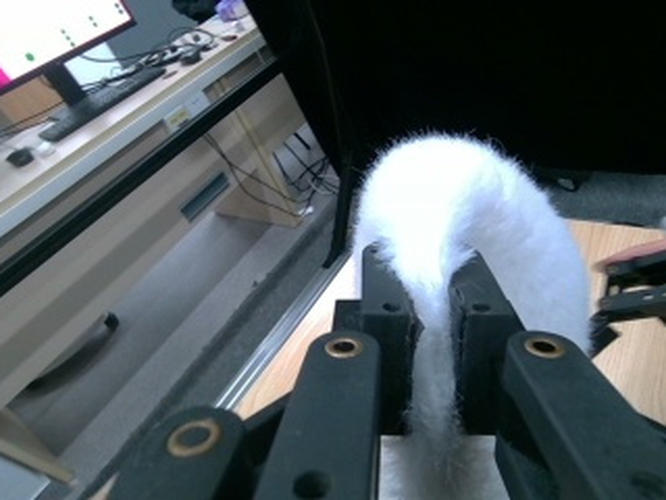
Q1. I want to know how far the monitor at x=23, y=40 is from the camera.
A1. 1.465 meters from the camera.

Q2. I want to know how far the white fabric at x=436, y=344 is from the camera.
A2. 0.087 meters from the camera.

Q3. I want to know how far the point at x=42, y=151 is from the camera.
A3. 1.358 meters from the camera.

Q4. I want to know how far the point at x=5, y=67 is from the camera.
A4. 1.449 meters from the camera.

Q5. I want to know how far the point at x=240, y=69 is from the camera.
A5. 1.599 meters from the camera.

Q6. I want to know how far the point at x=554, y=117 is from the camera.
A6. 1.278 meters from the camera.

